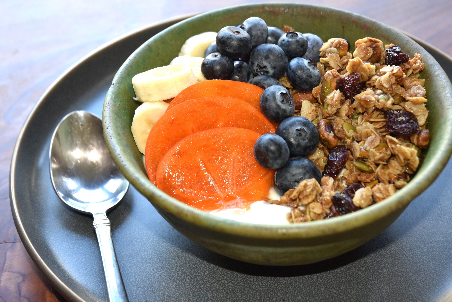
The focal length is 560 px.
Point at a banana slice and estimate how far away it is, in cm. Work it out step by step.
Position in the image: (163, 82)
Endpoints: (134, 90), (194, 73)
Span in the image = √((194 − 134)² + (90 − 73)²) = 62 px
Physical span ≈ 3.0 cm
Distance = focal length × physical span / span in the image = 560 × 3.0 / 62 = 27.1 cm
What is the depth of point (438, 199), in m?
0.257
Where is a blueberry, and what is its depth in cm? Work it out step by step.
Position in the image: (295, 174)
Endpoints: (275, 183), (314, 165)
Span in the image = √((314 − 275)² + (183 − 165)²) = 43 px
Physical span ≈ 1.9 cm
Distance = focal length × physical span / span in the image = 560 × 1.9 / 43 = 24.7 cm
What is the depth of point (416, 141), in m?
0.236
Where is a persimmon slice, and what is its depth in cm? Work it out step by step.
Position in the image: (199, 122)
Endpoints: (146, 143), (254, 107)
Span in the image = √((254 − 146)² + (143 − 107)²) = 114 px
Physical span ≈ 5.2 cm
Distance = focal length × physical span / span in the image = 560 × 5.2 / 114 = 25.5 cm
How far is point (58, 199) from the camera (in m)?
0.271
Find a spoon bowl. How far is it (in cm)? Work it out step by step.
Position in the image: (85, 165)
Endpoints: (68, 115), (99, 211)
Span in the image = √((99 − 68)² + (211 − 115)²) = 101 px
Physical span ≈ 5.1 cm
Distance = focal length × physical span / span in the image = 560 × 5.1 / 101 = 28.3 cm
